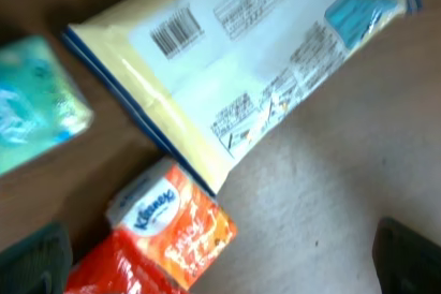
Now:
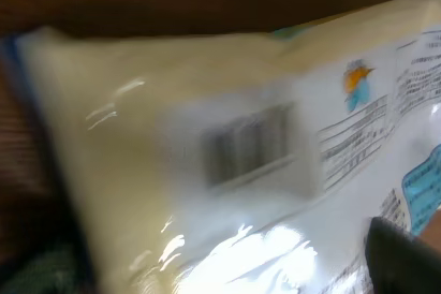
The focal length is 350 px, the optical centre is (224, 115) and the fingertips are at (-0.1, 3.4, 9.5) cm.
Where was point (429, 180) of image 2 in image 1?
[352, 5]
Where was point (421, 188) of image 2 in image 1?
[345, 13]
